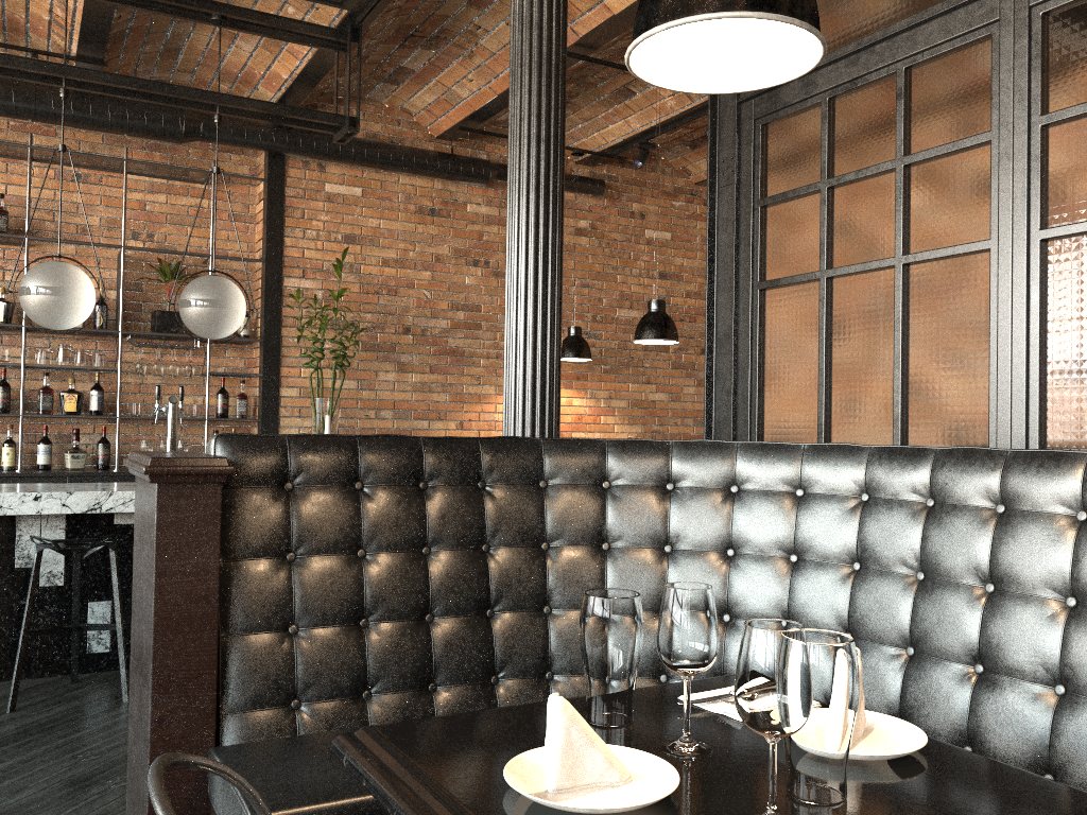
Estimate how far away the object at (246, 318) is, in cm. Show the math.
Edge pixels: (248, 303), (245, 338)
Real size ≈ 25.3 cm
Size in the image = √((248 - 245)² + (338 - 303)²) = 35 px
Focal length ≈ 940 px
Depth = focal length · real size / size in the image = 940 · 25.3 / 35 = 679.5 cm
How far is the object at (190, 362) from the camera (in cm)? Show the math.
Edge pixels: (193, 344), (193, 377)
Real size ≈ 23.0 cm
Size in the image = 377 - 344 = 33 px
Depth = focal length · real size / size in the image = 940 · 23.0 / 33 = 655.2 cm
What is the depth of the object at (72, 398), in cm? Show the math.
Edge pixels: (71, 376), (71, 415)
Real size ≈ 25.8 cm
Size in the image = 415 - 376 = 39 px
Depth = focal length · real size / size in the image = 940 · 25.8 / 39 = 621.8 cm
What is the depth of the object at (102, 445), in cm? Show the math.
Edge pixels: (103, 425), (103, 470)
Real size ≈ 30.5 cm
Size in the image = 470 - 425 = 45 px
Depth = focal length · real size / size in the image = 940 · 30.5 / 45 = 637.1 cm
